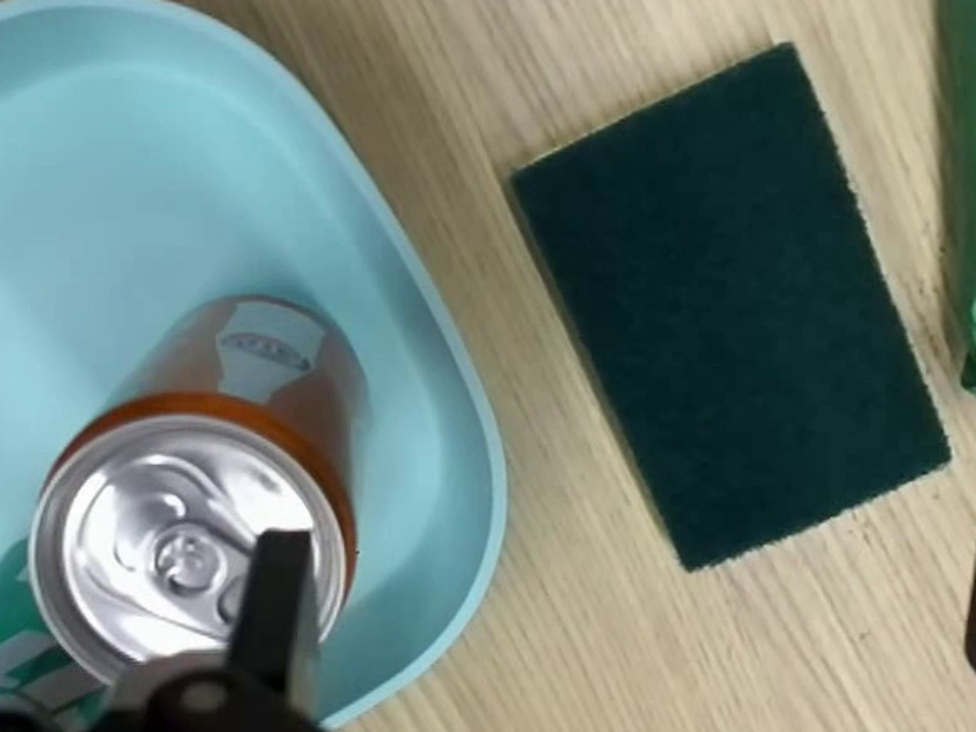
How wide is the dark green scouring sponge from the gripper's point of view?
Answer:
Approximately 6.9 centimeters.
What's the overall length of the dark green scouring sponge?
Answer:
Around 10.9 centimeters, longest side.
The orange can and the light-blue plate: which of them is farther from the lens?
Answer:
The light-blue plate is the more distant one.
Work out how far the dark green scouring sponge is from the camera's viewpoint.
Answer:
28.1 centimeters from the camera.
